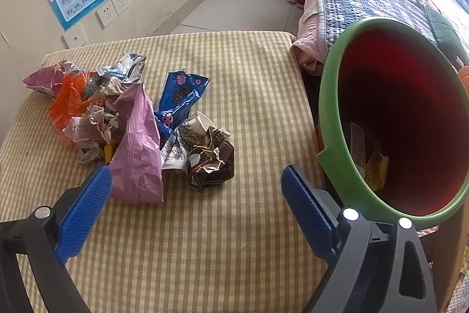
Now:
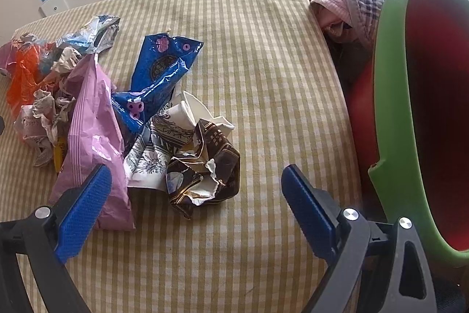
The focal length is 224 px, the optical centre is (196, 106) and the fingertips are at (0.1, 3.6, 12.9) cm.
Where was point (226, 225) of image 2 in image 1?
[225, 199]
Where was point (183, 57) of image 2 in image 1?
[196, 88]
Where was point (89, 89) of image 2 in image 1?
[141, 105]
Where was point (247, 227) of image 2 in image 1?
[240, 200]
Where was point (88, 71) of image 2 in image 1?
[138, 94]
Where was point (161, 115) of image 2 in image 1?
[184, 125]
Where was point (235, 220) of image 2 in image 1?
[232, 196]
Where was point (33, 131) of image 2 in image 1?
[84, 135]
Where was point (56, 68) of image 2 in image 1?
[105, 91]
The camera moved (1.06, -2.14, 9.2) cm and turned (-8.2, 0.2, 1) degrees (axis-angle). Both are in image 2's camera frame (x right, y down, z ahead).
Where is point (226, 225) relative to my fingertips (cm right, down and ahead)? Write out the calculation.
Match in image 1: (225, 199)
Lens distortion: large, but it has little effect on this depth
With the camera's turn undone = (225, 199) rotated by (8.2, -0.2, -1) degrees = (224, 163)
Parallax in y = 163 - 225 = -62 px
Pixels from centre = 163 - 106 = 57 px
Depth = (focal length * move down - pixels from centre * move ahead) / parallax = (224 * (-2.14) - 57 * 9.2) / (-62) = (-479.36 - 524.4) / (-62) = -1003.76 / (-62) = 16.2 cm
Right of the camera ~ 2.4 cm
Down from the camera ~ 9.6 cm
Offset = (right, down, depth) - fingertips = (2.4, 9.6, 16.2) - (0.1, 3.6, 12.9) = (2.3, 6.0, 3.3) cm
Would the fingertips close on that exact spot? no
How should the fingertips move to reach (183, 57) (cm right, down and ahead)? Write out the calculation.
Match in image 1: (196, 88)
Lens distortion: small
With the camera's turn undone = (196, 88) rotated by (8.2, -0.2, -1) degrees = (195, 55)
Parallax in x = 195 - 183 = 12 px
Pixels from centre = 195 - 196 = -1 px
Depth = (focal length * move right - pixels from centre * move ahead) / parallax = (224 * 1.06 - (-1) * 9.2) / 12 = (237.44 - (-9.2)) / 12 = 246.64 / 12 = 20.6 cm
Right of the camera = (x - centre x) * depth / focal length = (183 - 196) * 20.6 / 224 = -1.2 cm
Down from the camera = (y - centre y) * depth / focal length = (57 - 106) * 20.6 / 224 = -4.5 cm
Offset = (right, down, depth) - fingertips = (-1.2, -4.5, 20.6) - (0.1, 3.6, 12.9) = (-1.3, -8.1, 7.7) cm
Would the fingertips close on that exact spot? no
